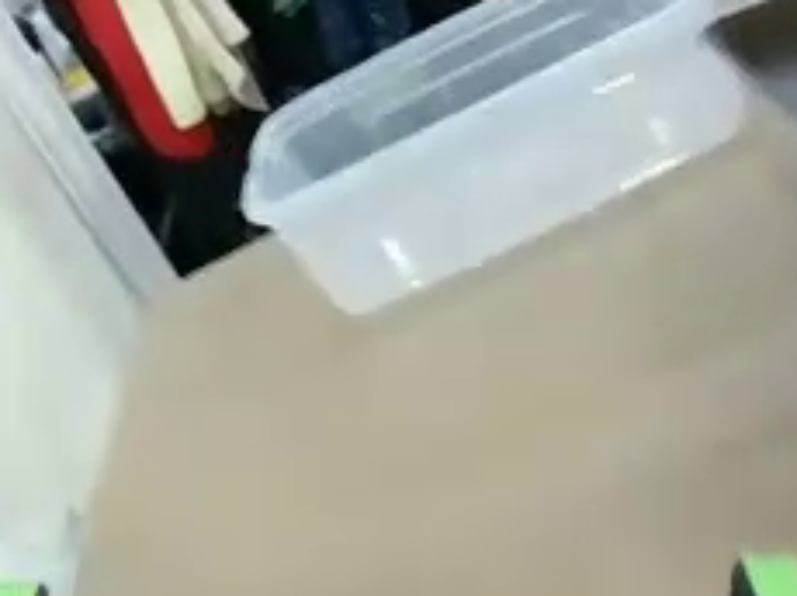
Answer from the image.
Exceeds 200 mm in width: the box at [493, 116]? Reply YES or NO. Answer: YES.
Which has the lower depth value, the box at [493, 116] or the brown tabletop at [580, 490]? Answer: brown tabletop
